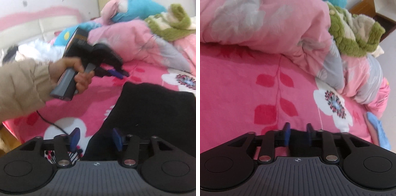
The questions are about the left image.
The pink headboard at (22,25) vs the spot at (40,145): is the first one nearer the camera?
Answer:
nope
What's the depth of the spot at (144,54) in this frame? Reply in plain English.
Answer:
About 48.3 cm from the camera.
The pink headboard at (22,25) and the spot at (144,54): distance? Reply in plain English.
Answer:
Straight line: 105.9 cm.
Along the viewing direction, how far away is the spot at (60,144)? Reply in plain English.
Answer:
Approximately 7.5 cm.
